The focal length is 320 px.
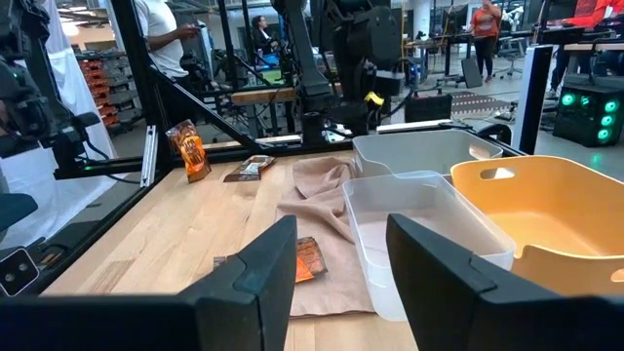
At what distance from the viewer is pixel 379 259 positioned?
362 mm

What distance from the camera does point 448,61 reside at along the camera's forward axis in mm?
4307

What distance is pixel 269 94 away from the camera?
1.879 m

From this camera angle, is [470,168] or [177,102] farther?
[177,102]

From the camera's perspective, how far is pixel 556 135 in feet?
10.807

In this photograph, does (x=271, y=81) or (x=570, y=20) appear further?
(x=570, y=20)

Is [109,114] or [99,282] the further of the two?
[109,114]

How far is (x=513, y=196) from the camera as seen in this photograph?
0.421 metres

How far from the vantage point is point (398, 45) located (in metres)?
0.479

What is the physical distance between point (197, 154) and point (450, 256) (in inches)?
26.06

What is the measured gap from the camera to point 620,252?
31.6cm

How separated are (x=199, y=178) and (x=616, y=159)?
337.6 cm

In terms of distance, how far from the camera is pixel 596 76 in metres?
3.045

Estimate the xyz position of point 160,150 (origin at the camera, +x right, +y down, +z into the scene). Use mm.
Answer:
(-360, -59, 739)

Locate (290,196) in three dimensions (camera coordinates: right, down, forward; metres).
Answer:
(-0.039, 0.036, 0.544)

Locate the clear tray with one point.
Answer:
(380, 222)

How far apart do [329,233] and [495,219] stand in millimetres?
223

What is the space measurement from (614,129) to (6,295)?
157.76 inches
